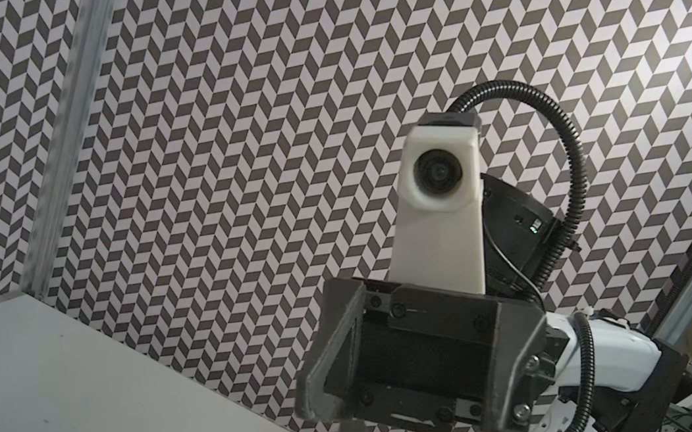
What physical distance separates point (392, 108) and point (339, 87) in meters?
0.088

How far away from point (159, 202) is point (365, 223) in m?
0.363

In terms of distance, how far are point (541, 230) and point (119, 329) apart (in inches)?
31.14

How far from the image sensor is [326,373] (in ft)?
0.591

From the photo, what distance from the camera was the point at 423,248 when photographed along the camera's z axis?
0.731ft

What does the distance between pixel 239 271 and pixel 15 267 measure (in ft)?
1.269

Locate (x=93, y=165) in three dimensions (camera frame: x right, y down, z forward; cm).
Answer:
(-43.6, -7.6, 77.9)

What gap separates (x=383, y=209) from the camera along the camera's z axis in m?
0.737

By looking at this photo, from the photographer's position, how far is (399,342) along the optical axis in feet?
0.695

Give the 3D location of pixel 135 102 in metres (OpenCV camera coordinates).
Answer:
(-0.348, -0.169, 0.760)

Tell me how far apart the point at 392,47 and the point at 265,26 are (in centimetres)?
19.8

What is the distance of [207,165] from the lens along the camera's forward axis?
0.760 metres

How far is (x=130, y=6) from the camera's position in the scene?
2.435ft

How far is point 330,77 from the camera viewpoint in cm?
72.4

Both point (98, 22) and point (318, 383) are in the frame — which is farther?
point (98, 22)

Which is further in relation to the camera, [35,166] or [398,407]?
[35,166]

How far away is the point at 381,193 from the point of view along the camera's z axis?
0.734 metres

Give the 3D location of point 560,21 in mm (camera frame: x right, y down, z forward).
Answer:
(307, -256, 681)

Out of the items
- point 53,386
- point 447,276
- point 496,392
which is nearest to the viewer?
point 496,392

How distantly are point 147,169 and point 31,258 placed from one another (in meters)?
0.264

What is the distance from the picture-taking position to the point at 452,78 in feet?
2.312

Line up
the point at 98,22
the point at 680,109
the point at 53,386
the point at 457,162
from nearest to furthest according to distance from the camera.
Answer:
the point at 457,162 < the point at 53,386 < the point at 680,109 < the point at 98,22

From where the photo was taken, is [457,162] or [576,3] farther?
[576,3]
